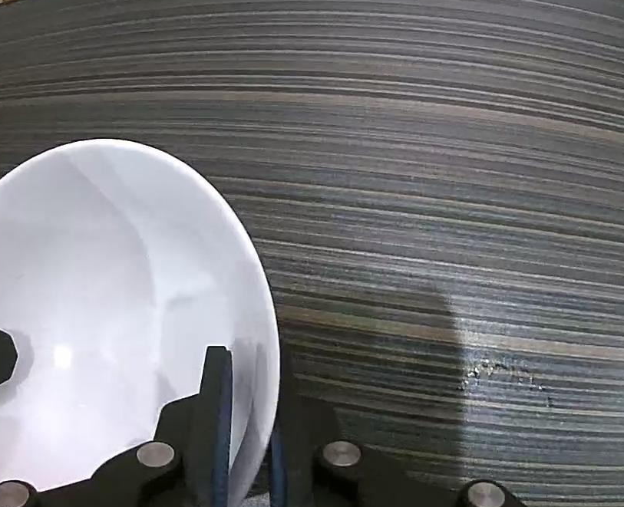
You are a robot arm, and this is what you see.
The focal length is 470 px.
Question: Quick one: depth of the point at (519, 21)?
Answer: 16 cm

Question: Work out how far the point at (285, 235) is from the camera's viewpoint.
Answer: 15 cm

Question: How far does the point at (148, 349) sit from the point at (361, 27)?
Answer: 14 cm

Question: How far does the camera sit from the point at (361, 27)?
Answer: 17 cm

